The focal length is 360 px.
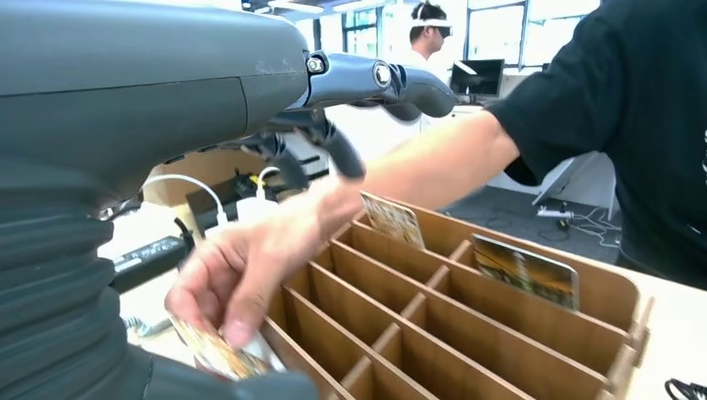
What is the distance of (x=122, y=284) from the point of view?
413mm

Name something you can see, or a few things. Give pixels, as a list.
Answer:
- card (218, 354)
